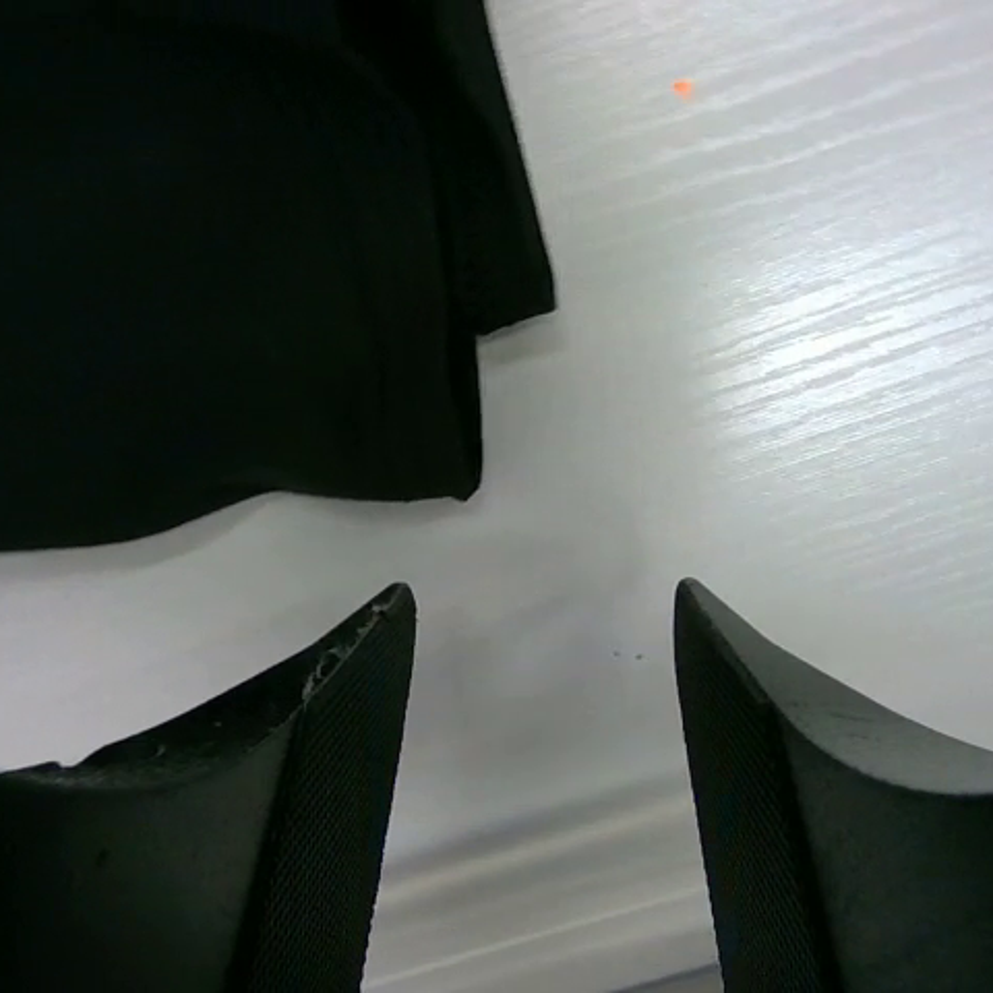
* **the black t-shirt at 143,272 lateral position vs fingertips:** Left by 7 cm.
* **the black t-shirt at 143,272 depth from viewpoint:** 15 cm.
